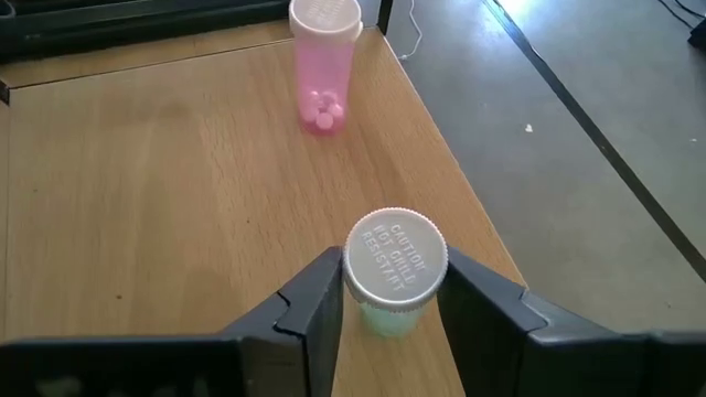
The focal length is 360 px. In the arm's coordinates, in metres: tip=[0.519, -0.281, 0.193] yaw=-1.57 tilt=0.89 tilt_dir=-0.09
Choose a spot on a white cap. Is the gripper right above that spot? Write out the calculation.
White cap: at (395, 254)
Going straight down, the gripper lands at: (395, 260)
Error right in the picture ≈ -0.004 m
Error up in the picture ≈ -0.006 m
Picture right, in the arm's axes = (cos(yaw), sin(yaw)) = (cos(-1.57), sin(-1.57)) = (0.001, -1.000)
Picture up, in the arm's axes = (-sin(yaw), cos(yaw)) = (1.000, 0.001)
Move = error right × picture right + error up × picture up = -0.004 × (0.001, -1.000) + (-0.006) × (1.000, 0.001) = (-0.006, 0.004) m
Goal = tip + move = (0.519, -0.281) + (-0.006, 0.004) = (0.513, -0.277) m
Distance to move = √((-0.006)² + 0.004²) = 0.007 m
Lined up (within 0.02 m)? 0.007 < 0.02, so yes
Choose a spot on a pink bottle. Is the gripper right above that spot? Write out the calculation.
Pink bottle: at (324, 20)
Going straight down, the gripper lands at: (395, 260)
Error right in the picture ≈ -0.026 m
Error up in the picture ≈ 0.079 m
Picture right, in the arm's axes = (cos(yaw), sin(yaw)) = (cos(-1.57), sin(-1.57)) = (0.001, -1.000)
Picture up, in the arm's axes = (-sin(yaw), cos(yaw)) = (1.000, 0.001)
Move = error right × picture right + error up × picture up = -0.026 × (0.001, -1.000) + 0.079 × (1.000, 0.001) = (0.079, 0.026) m
Goal = tip + move = (0.519, -0.281) + (0.079, 0.026) = (0.598, -0.255) m
Distance to move = √(0.079² + 0.026²) = 0.083 m
Lined up (within 0.02 m)? 0.083 ≥ 0.02, so no
